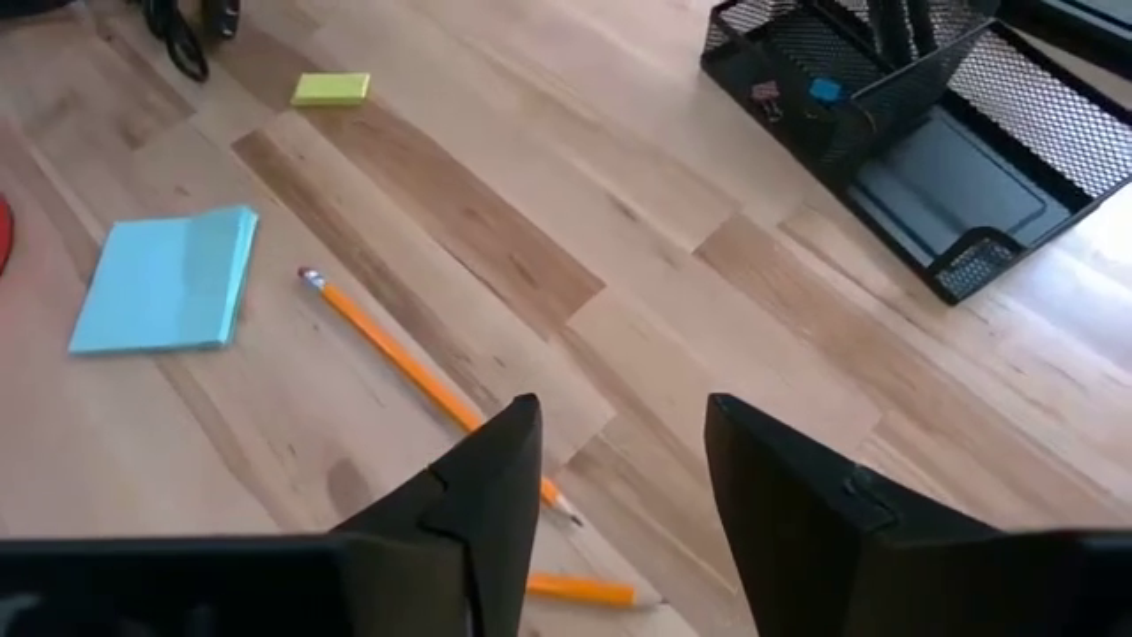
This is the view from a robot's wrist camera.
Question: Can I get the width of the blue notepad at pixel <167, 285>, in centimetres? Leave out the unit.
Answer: 8.0

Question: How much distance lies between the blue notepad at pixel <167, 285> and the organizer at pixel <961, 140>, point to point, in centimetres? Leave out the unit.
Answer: 43.4

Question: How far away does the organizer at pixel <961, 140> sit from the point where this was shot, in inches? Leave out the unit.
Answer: 12.5

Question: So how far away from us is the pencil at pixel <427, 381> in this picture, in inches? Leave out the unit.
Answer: 10.6

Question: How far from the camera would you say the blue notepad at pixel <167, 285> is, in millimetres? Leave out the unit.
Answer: 294

